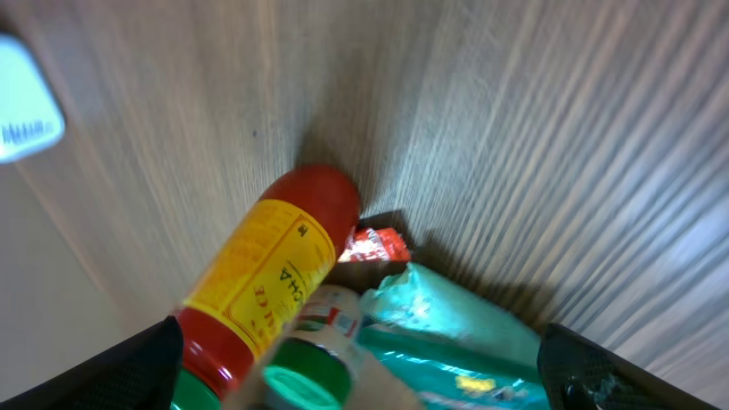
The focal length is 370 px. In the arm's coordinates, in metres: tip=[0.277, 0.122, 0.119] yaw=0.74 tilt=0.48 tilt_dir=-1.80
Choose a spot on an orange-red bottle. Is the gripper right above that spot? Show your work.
Orange-red bottle: at (281, 249)
Going straight down, the gripper lands at: (464, 122)
Offset right in the picture ~ -0.068 m
Offset up in the picture ~ -0.051 m
Picture right, in the arm's axes = (cos(yaw), sin(yaw)) = (cos(0.74), sin(0.74)) = (0.738, 0.674)
Picture up, in the arm's axes = (-sin(yaw), cos(yaw)) = (-0.674, 0.738)
Move = offset right * picture right + offset up * picture up = -0.068 * (0.738, 0.674) + (-0.051) * (-0.674, 0.738) = (-0.016, -0.083) m
Target = tip + move = (0.277, 0.122) + (-0.016, -0.083) = (0.261, 0.039) m
Length of the move = sqrt((-0.016)**2 + (-0.083)**2) = 0.085 m
Lined up (within 0.02 m)? 0.085 >= 0.02, so no
